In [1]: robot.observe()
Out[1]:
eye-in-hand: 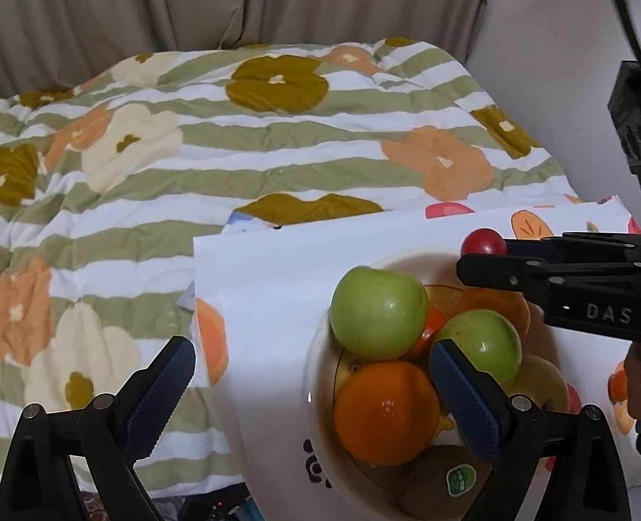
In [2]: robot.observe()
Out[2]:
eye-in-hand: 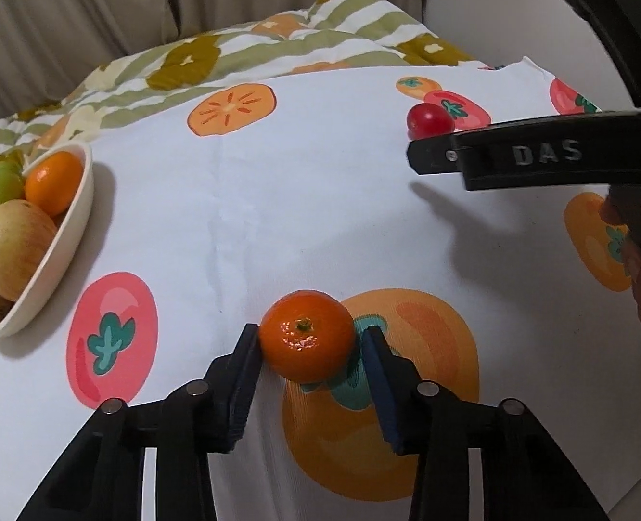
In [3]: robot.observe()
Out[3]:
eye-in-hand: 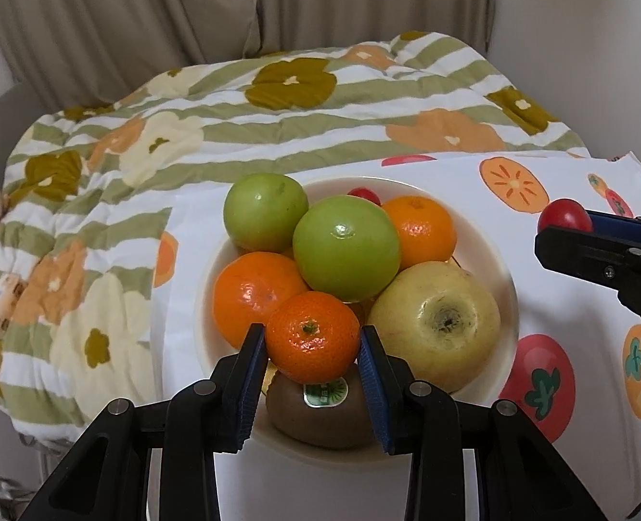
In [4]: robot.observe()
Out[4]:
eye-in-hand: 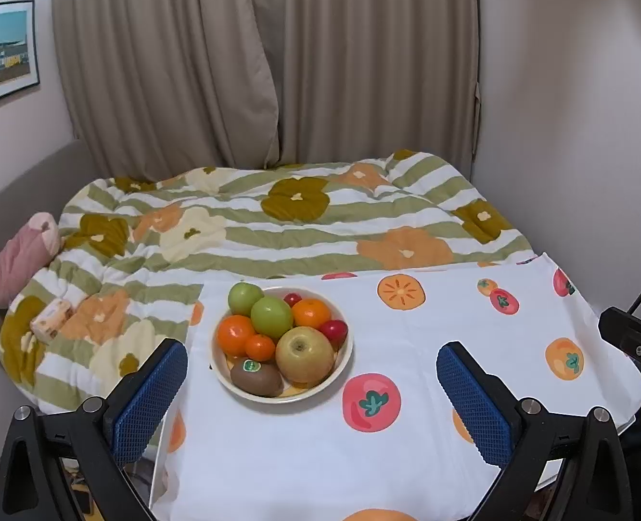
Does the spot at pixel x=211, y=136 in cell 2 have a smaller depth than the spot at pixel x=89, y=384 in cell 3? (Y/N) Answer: Y
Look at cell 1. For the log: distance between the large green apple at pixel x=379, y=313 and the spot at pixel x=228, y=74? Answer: About 822 mm
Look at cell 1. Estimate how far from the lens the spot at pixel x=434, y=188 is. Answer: About 544 mm
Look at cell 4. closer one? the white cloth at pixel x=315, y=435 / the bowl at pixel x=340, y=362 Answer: The white cloth
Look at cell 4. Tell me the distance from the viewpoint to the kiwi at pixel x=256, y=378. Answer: About 329 mm
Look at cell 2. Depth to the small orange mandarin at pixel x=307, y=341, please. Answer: About 101 mm
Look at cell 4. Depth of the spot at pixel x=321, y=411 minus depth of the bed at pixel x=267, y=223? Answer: About -665 mm
